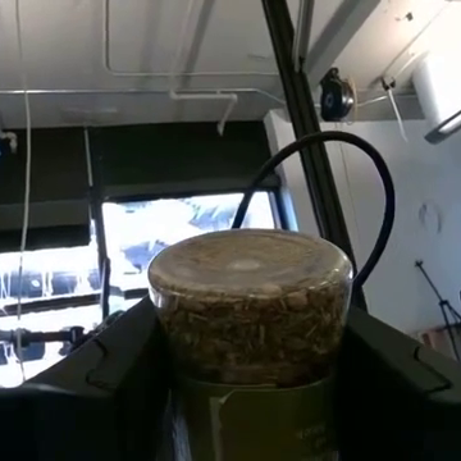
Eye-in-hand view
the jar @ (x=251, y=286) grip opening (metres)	0.037
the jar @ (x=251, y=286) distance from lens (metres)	0.075
